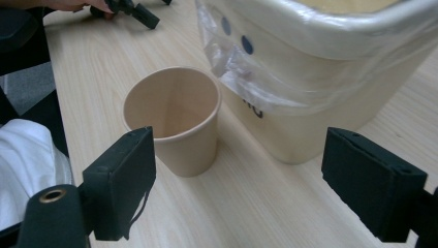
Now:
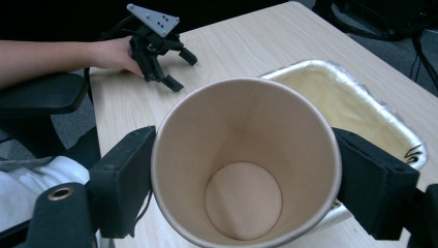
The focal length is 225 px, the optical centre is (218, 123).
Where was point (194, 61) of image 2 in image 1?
[170, 1]
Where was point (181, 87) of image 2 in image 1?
[156, 20]
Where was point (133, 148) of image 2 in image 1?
on the gripper
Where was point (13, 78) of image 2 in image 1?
out of view
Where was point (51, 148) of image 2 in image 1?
[1, 116]
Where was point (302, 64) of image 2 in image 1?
out of view
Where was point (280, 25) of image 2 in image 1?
out of view
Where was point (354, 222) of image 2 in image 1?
[393, 126]
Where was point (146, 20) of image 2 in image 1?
out of view
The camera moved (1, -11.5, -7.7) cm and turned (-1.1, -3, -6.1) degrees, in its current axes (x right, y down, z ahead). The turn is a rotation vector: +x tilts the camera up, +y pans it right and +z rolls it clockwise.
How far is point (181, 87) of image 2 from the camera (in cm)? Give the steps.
In image 1: (156, 20)
Lens distortion: small
Without the rotation = (156, 20) rotated by (1.1, 3, 6.1) degrees = (179, 11)
Shift in y = 11 - 87 = -76 px
Pixels from centre = 11 - 123 = -112 px
Depth = (focal length * move down - pixels from centre * move ahead) / shift = (225 * (-11.5) - (-112) * (-7.7)) / (-76) = (-2587.5 - 862.4) / (-76) = -3449.9 / (-76) = 45.4 cm
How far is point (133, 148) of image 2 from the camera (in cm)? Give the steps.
In image 1: it moves with the camera, so can't triangulate
Depth ~ 7.6 cm
